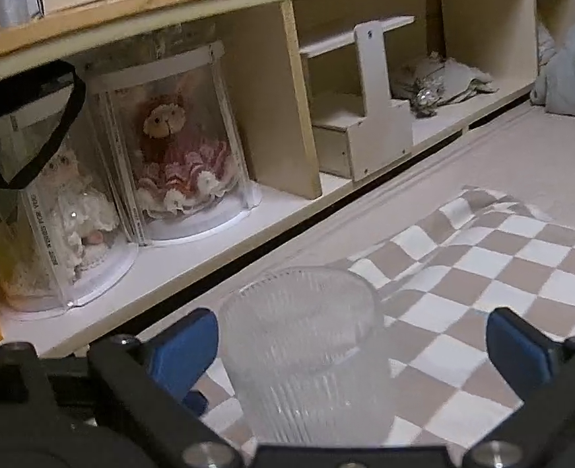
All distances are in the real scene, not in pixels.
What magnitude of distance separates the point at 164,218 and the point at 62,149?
15.1cm

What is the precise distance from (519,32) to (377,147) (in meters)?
0.579

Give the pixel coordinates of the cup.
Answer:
(307, 355)

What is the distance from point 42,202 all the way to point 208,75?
0.779 feet

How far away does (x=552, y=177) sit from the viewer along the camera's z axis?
2.063 feet

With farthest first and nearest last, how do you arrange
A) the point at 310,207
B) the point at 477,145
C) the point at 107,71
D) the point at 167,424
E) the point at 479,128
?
the point at 479,128, the point at 477,145, the point at 310,207, the point at 107,71, the point at 167,424

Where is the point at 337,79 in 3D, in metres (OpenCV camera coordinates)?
(0.071, -0.226, 0.693)

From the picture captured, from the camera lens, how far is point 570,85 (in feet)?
2.616

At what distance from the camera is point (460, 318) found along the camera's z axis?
13.61 inches

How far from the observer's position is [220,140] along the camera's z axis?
596 millimetres

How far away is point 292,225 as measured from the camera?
60.0 cm

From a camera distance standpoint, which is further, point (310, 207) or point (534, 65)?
point (534, 65)

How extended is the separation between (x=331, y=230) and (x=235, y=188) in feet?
0.442

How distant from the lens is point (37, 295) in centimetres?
49.1

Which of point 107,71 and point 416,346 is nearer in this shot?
point 416,346

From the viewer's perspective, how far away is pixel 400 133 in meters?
0.677

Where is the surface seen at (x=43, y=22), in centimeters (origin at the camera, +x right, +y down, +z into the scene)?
(-21.1, -16.9, 34.9)

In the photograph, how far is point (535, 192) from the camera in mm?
598
